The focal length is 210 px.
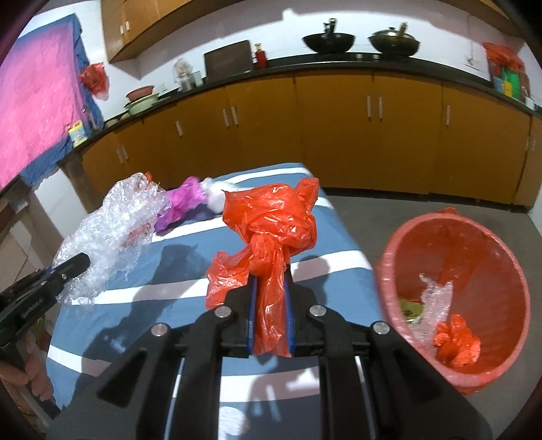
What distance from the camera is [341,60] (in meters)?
0.790

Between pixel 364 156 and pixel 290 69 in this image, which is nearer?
pixel 290 69

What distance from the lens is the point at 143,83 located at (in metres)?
1.551

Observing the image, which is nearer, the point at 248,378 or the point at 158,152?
the point at 248,378

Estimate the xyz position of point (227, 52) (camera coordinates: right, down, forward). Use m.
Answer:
(-0.329, -1.304, 1.201)

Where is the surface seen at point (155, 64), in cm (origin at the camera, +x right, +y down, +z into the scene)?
(-113.8, -155.5, 139.4)

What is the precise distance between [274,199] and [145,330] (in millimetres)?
232

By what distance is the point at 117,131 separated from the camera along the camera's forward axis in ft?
3.412

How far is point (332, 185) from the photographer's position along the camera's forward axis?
1.156 m

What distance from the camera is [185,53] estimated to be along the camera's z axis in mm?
1288

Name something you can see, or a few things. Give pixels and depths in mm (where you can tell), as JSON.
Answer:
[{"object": "red waste basket", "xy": [508, 264]}, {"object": "knotted red plastic bag", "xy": [271, 223], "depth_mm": 121}]

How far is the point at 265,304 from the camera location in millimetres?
100

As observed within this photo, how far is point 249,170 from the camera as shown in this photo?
48.6cm

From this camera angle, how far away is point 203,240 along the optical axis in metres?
0.323

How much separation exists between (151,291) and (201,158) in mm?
1204

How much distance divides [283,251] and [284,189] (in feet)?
0.133

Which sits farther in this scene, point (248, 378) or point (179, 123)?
point (179, 123)

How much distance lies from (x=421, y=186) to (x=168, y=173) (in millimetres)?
1753
